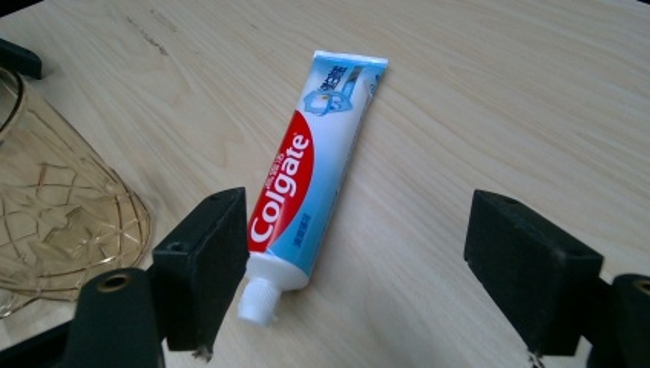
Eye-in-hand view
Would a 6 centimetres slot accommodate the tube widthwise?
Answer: yep
